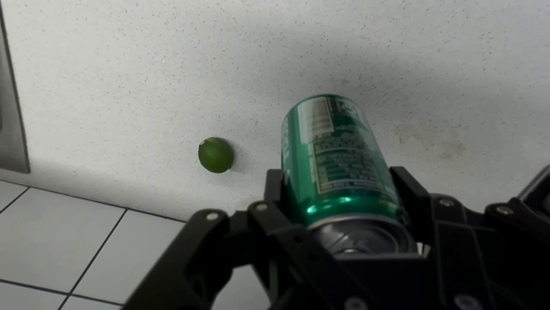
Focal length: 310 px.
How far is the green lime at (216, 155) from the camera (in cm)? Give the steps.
True size ≈ 6.2 cm
Edges: (216, 137), (216, 172)
Size in pixels = 172 - 137 = 35 px
Distance = focal length * true size / size in pixels = 310 * 6.2 / 35 = 54.9 cm
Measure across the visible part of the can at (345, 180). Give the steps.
True size ≈ 5.0 cm
Edges: (289, 203), (386, 164)
Size in pixels = sqrt((386 - 289)^2 + (203 - 164)^2) = 105 px
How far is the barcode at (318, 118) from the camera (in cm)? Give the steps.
True size ≈ 1.8 cm
Edges: (299, 123), (331, 116)
Size in pixels = sqrt((331 - 299)^2 + (123 - 116)^2) = 33 px
Distance = focal length * true size / size in pixels = 310 * 1.8 / 33 = 16.9 cm
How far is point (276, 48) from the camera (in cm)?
48.2
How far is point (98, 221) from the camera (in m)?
0.632
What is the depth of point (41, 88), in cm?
53.9
